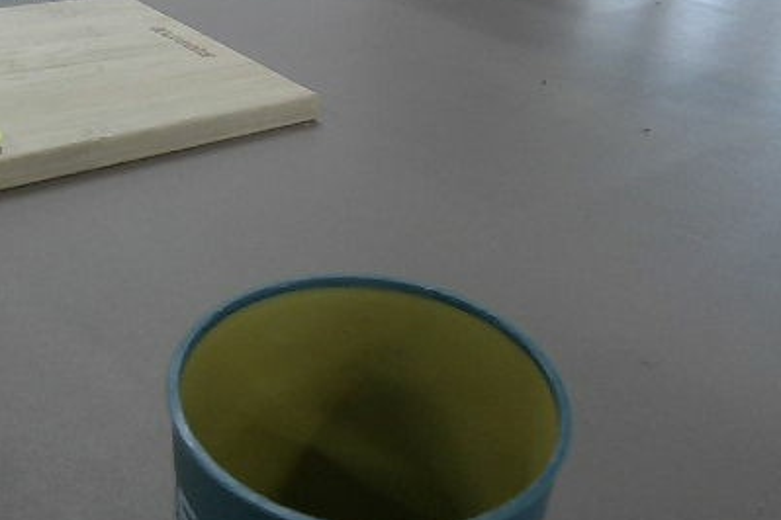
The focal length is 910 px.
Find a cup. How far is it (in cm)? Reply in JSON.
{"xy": [370, 433], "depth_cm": 23.4}
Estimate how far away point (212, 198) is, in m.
0.459
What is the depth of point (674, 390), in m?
0.359
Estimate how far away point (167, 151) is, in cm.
49.7
